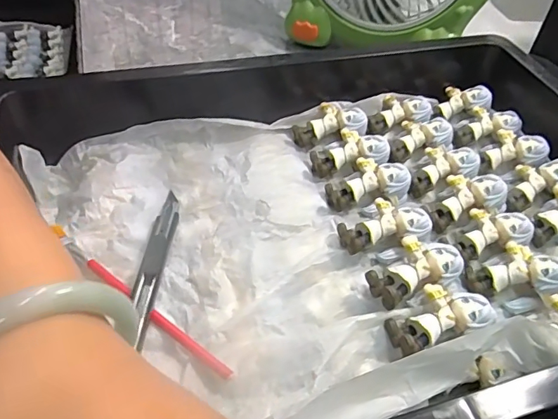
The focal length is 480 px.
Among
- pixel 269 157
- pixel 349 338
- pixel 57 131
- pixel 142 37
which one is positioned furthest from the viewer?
pixel 142 37

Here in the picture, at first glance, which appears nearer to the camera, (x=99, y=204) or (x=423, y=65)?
(x=99, y=204)

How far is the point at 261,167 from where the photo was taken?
369mm

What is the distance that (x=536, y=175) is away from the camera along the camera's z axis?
370 mm

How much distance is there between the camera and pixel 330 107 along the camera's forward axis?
0.412 metres

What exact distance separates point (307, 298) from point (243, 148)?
14.2 cm

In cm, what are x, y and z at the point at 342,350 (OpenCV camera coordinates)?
(3.7, 8.1, 27.4)

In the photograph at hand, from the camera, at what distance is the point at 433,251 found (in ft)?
0.988

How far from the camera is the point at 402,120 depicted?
1.378ft

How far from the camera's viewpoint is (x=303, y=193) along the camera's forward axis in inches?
14.30

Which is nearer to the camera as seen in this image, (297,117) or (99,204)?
(99,204)

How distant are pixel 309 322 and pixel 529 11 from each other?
0.660 metres

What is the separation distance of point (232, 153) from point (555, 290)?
0.246m

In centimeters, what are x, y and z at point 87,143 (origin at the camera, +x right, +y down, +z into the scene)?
(-15.1, -5.2, 37.7)

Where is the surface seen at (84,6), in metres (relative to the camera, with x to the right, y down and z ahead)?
(-0.256, -0.266, 0.625)

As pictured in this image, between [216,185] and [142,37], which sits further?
[142,37]

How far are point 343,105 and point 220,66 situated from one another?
0.116 m

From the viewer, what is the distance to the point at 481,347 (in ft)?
0.840

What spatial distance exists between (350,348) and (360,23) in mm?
401

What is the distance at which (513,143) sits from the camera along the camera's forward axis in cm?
39.3

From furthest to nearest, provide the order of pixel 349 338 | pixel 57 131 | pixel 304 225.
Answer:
pixel 57 131 > pixel 304 225 > pixel 349 338

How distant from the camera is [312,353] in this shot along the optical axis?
0.270m
